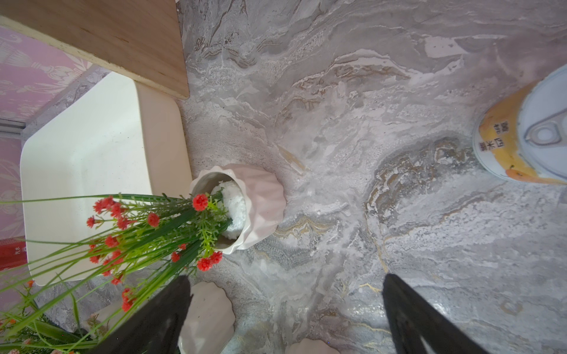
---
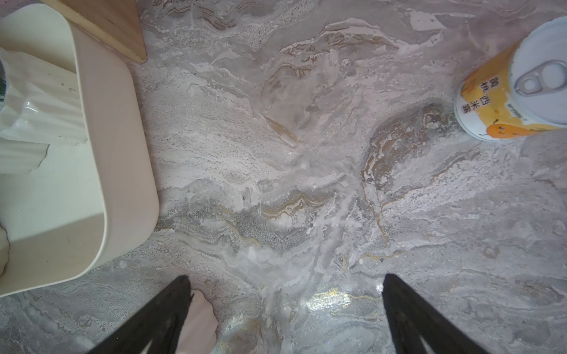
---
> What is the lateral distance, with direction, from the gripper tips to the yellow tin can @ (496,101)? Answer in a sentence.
Lining my fingers up with the yellow tin can @ (496,101) takes a sideways move of 17.3cm right.
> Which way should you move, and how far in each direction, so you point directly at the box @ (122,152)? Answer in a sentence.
Along its own axes, the gripper should go toward the box @ (122,152) by 17.2cm left and 1.3cm up.
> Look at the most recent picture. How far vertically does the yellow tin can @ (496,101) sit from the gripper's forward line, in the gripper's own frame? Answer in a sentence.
Relative to where the jaws point in the wrist view, the yellow tin can @ (496,101) is 6.5cm up.
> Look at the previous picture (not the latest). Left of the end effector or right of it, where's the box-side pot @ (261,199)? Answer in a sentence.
With the gripper as reference, the box-side pot @ (261,199) sits to the left.
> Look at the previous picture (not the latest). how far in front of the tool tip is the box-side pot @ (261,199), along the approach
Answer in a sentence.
Along the tool axis, the box-side pot @ (261,199) sits beyond the tool tip by 11.1cm.
